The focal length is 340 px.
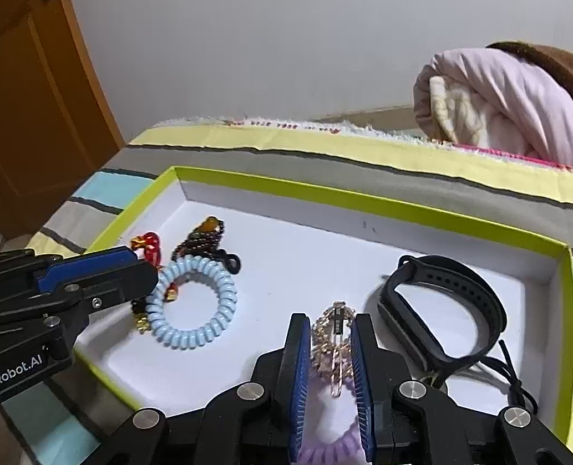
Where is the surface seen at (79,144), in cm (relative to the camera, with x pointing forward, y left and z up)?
(90.7, 65.9, 27.3)

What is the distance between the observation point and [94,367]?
141 millimetres

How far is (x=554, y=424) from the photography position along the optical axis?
0.284ft

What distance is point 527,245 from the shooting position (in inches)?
5.72

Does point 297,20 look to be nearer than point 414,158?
No

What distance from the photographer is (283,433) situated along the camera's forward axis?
6.6 cm

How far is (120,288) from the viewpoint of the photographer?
0.14 m

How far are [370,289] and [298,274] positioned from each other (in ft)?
0.14

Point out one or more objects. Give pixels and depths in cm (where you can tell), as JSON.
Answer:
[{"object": "purple coil tie", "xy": [330, 447]}, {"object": "light blue coil hair tie", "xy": [218, 311]}, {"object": "gold chain clip", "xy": [333, 343]}, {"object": "black wristband", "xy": [447, 305], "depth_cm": 16.0}]

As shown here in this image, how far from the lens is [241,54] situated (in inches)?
41.74

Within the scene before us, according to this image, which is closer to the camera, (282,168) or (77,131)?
(282,168)

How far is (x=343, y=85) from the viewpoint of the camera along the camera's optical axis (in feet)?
3.73

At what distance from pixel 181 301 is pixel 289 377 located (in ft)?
0.44

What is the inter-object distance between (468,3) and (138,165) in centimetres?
118.6

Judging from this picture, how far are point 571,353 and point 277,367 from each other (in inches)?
4.76

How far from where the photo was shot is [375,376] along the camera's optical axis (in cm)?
8.2

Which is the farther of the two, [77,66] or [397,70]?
[397,70]

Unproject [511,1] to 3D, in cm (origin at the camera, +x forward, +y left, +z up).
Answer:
(82.2, -78.0, 86.0)
